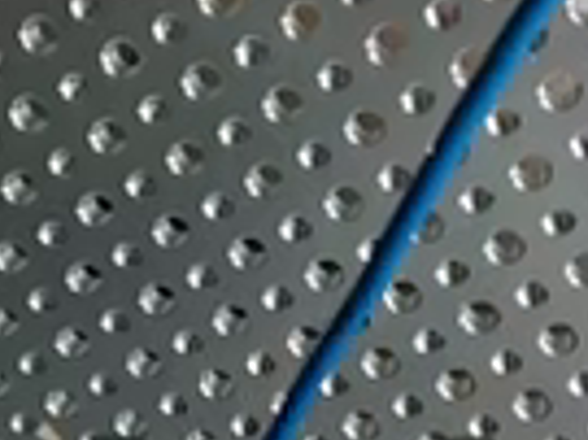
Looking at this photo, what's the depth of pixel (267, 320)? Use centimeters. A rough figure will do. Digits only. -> 34
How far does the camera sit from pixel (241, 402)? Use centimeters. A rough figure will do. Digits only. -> 35
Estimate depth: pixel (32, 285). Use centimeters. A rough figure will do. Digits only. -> 34
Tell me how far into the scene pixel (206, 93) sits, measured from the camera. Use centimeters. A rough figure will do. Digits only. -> 31
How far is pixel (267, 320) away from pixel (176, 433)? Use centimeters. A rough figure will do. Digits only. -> 5
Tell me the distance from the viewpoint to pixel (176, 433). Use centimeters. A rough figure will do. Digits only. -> 35
